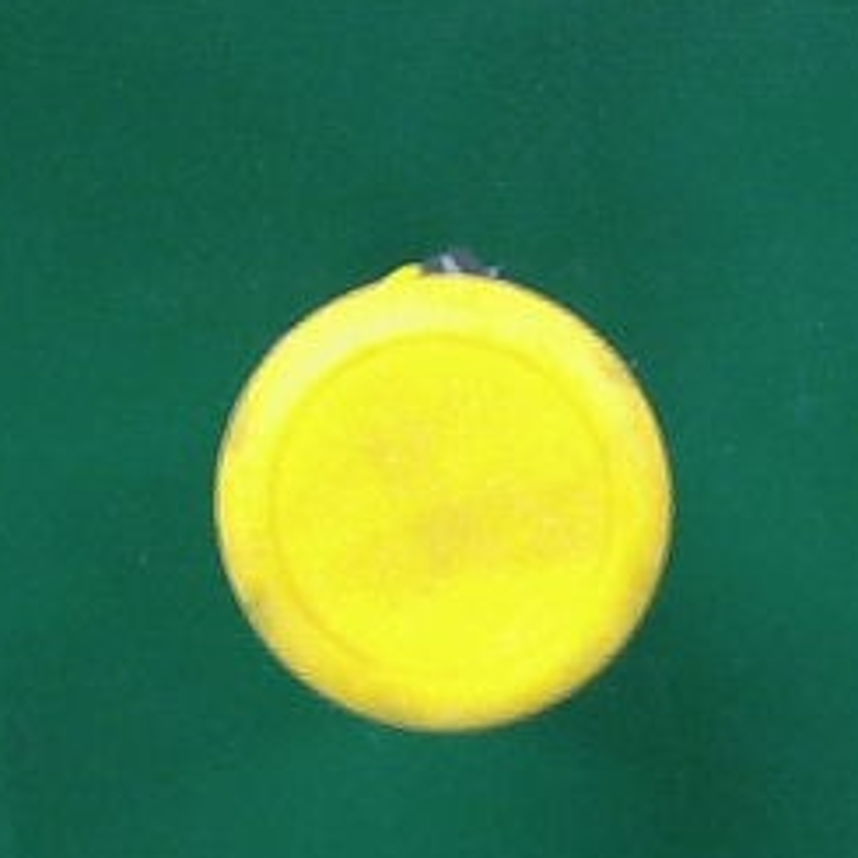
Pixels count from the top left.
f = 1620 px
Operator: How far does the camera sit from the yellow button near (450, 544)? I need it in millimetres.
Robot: 159
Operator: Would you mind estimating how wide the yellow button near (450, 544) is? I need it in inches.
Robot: 2
